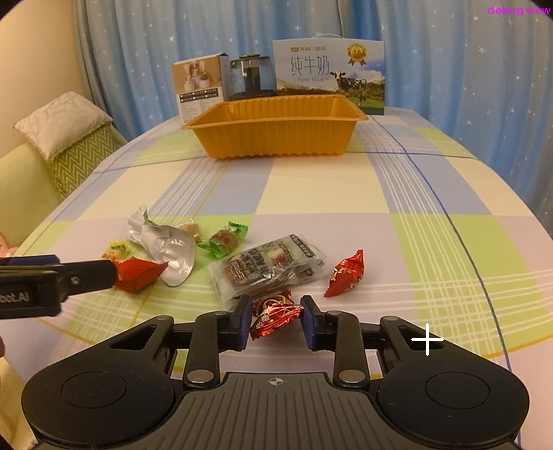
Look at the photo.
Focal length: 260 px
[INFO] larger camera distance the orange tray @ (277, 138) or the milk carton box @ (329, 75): milk carton box
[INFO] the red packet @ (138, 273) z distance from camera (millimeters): 189
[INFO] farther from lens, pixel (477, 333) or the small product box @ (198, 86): small product box @ (198, 86)
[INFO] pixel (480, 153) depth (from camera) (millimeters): 639
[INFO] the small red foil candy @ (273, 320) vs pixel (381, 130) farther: pixel (381, 130)
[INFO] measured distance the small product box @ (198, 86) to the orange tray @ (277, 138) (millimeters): 391
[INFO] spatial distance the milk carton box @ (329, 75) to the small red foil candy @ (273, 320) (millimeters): 610
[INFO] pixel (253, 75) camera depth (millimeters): 563
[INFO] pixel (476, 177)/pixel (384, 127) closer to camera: pixel (476, 177)
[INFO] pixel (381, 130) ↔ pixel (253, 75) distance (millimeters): 352
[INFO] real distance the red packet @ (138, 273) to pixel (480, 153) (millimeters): 978
